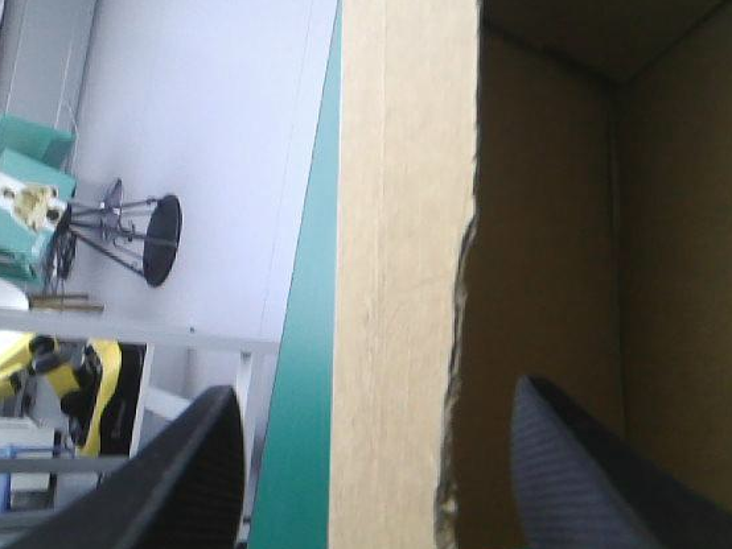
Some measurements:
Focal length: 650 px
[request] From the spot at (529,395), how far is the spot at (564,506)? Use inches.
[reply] 0.9 inches
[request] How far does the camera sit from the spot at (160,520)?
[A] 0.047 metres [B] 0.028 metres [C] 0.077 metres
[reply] C
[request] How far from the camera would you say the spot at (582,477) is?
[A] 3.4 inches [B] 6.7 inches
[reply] A
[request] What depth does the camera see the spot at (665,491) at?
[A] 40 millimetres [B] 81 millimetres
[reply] B
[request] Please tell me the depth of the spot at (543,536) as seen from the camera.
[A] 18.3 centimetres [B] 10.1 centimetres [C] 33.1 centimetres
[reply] B
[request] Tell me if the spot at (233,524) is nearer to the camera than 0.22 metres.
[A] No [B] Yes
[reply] B
